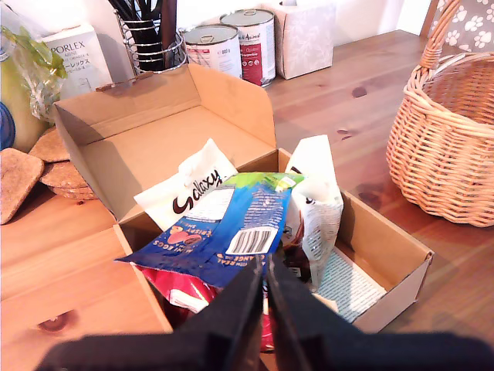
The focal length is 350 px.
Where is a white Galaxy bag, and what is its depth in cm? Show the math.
Pixel: (189, 194)
Opposite edges: (148, 214), (223, 154)
Size in the image = sqrt((223 - 148)^2 + (214 - 154)^2) = 96 px
Physical size ≈ 10.2 cm
Depth = focal length * physical size / size in the image = 350 * 10.2 / 96 = 37.2 cm
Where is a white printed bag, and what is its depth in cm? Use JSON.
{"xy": [316, 204], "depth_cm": 29.6}
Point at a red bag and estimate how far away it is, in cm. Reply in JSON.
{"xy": [181, 290], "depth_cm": 22.4}
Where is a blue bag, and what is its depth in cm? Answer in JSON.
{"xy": [225, 233], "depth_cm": 26.4}
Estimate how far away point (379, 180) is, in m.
0.45
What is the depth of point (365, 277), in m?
0.34
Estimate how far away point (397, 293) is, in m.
0.27
